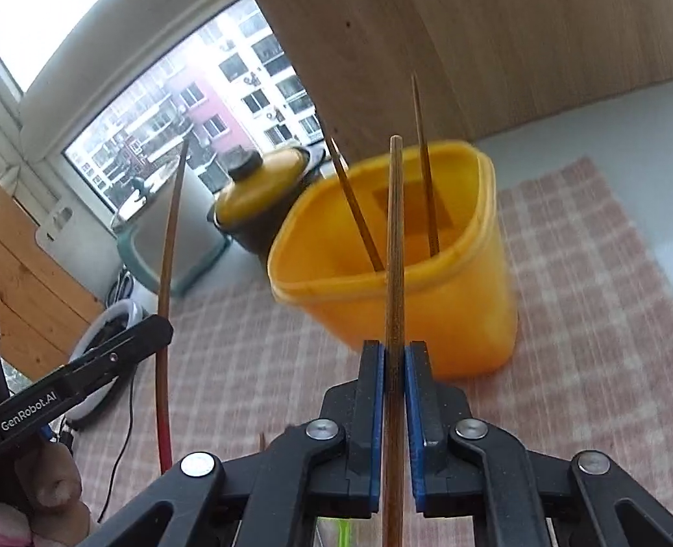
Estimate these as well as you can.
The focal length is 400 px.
**Question:** From the camera, how far is the tub @ (447, 307)? Tell me briefly.
**Answer:** 208 mm from the camera.

**Question:** Does the spot at pixel (208, 280) lie farther from the camera than the spot at pixel (206, 159)?
**Answer:** No

**Question:** I need to know: is the spot at pixel (346, 320) nearer the camera than the spot at pixel (108, 92) is?
**Answer:** Yes

**Question:** Find the distance between the spot at pixel (360, 263) and the camera. Tell me briefly.
**Answer:** That's 321 mm.

**Question:** please estimate depth for the spot at pixel (73, 306)
Tell me briefly.
**Answer:** 709 mm or so.

**Question:** Depth to the spot at pixel (310, 479), please. Tell me briefly.
**Answer:** Depth: 72 mm.

